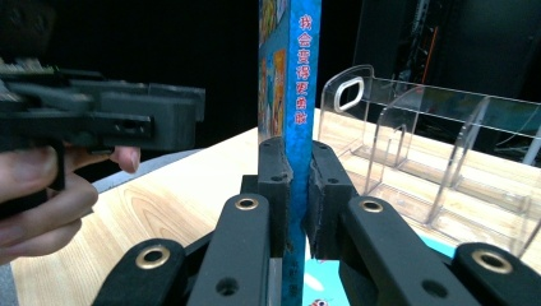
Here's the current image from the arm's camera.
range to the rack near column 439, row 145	48.8 cm.
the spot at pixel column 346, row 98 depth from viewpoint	42.8 cm.
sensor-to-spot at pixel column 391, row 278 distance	5.0 cm.
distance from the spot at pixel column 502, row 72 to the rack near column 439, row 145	124.4 cm.
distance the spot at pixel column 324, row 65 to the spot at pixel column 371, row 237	152.6 cm.
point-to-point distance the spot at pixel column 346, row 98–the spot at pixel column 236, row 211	39.4 cm.
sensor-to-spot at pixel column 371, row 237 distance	6.1 cm.
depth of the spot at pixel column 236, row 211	6.8 cm.
